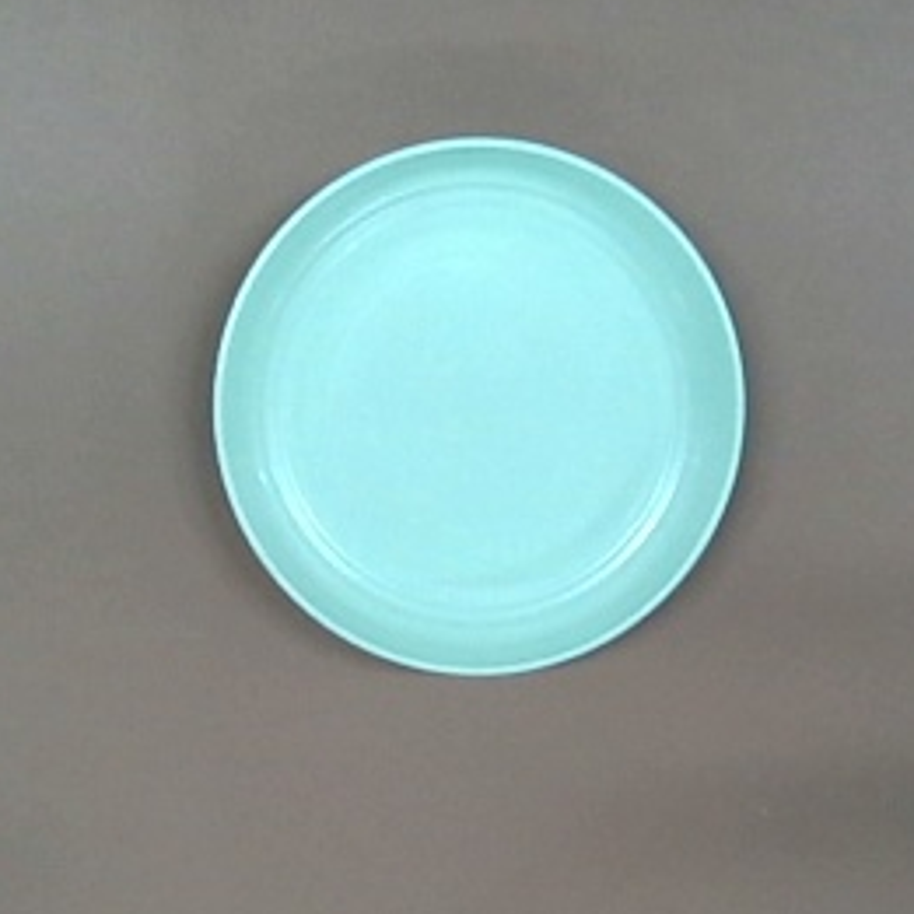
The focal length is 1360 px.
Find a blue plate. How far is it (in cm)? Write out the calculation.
Location: (478, 362)
Edge pixels: (479, 141), (479, 674)
Size in the image = 674 - 141 = 533 px
Real size ≈ 19.8 cm
Distance from the camera = focal length · real size / size in the image = 1360 · 19.8 / 533 = 50.5 cm
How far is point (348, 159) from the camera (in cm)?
50.4
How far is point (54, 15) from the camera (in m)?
0.49
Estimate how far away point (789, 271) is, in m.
0.52
